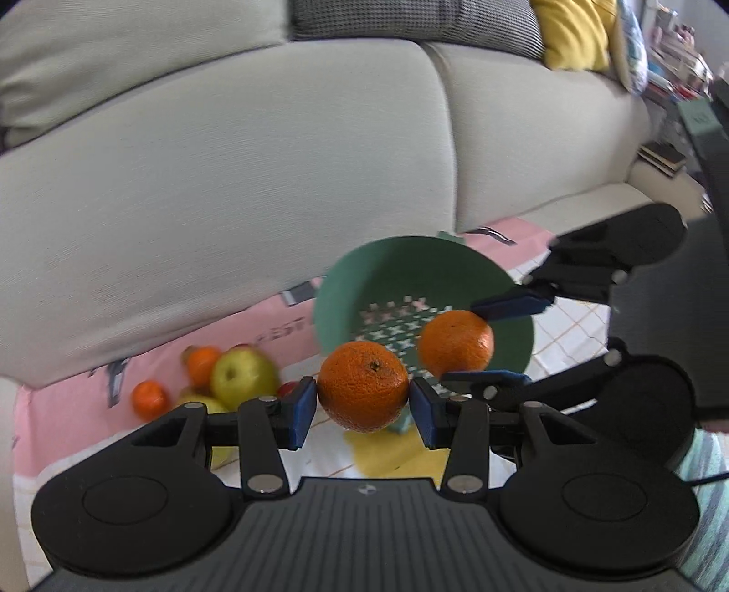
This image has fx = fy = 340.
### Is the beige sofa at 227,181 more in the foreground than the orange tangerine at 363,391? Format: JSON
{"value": false}

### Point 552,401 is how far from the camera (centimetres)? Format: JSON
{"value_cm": 10.0}

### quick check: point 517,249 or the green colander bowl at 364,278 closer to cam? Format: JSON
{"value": "green colander bowl at 364,278"}

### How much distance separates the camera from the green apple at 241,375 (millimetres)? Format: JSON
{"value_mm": 258}

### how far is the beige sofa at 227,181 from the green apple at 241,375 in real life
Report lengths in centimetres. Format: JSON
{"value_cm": 21.5}

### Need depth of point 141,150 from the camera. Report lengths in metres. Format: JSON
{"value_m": 0.279}

